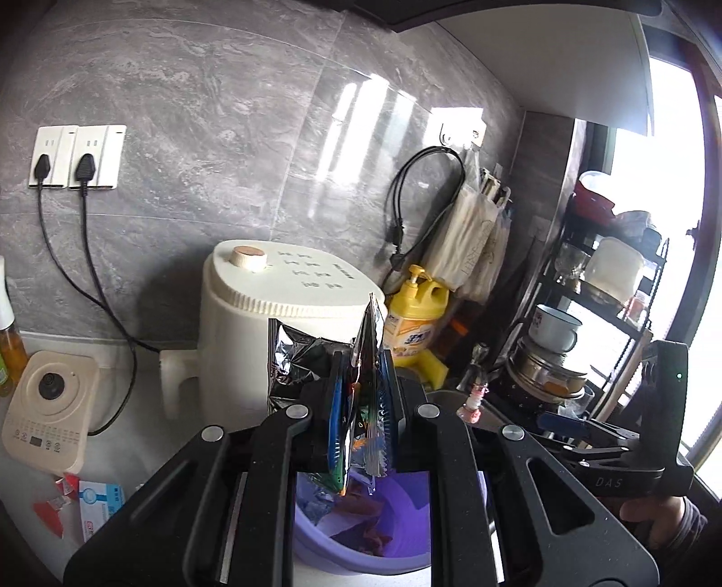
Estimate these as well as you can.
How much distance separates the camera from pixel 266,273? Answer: It's about 270 millimetres away.
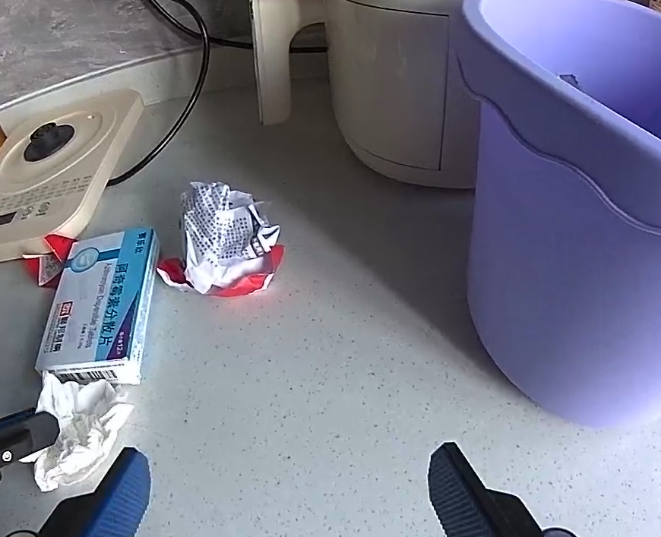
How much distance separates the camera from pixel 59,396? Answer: It's about 220 millimetres away.
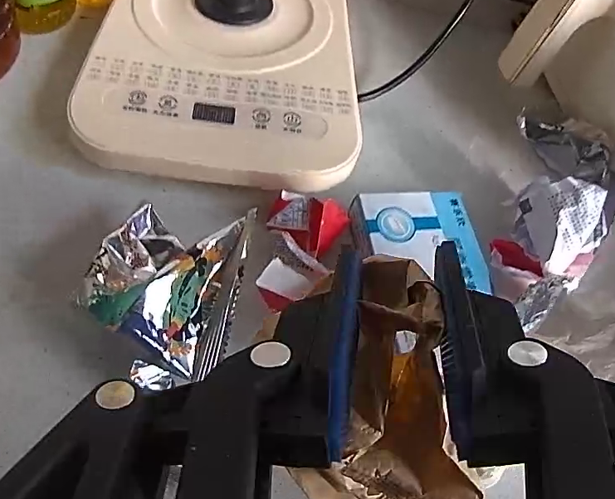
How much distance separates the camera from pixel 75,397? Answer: It's about 212 millimetres away.
